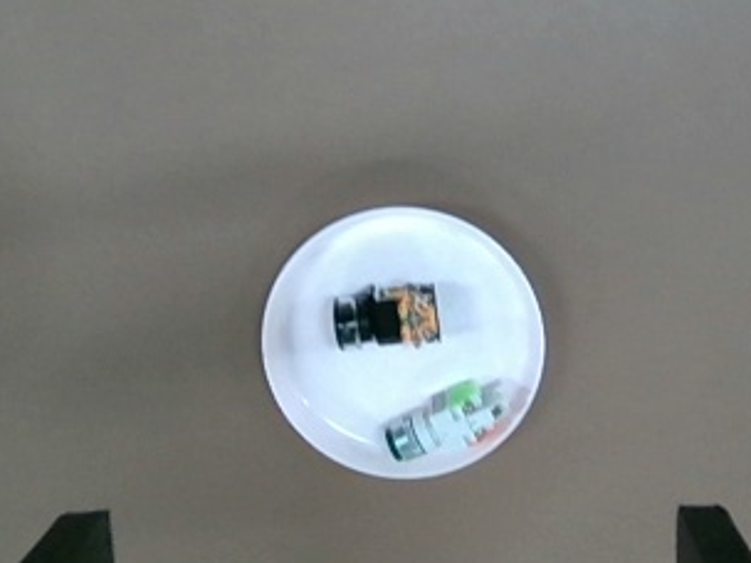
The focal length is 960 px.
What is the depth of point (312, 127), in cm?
62.1
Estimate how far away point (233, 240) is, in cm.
63.3
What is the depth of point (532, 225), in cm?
62.9
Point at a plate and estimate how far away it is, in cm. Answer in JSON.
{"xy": [339, 398], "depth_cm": 64.4}
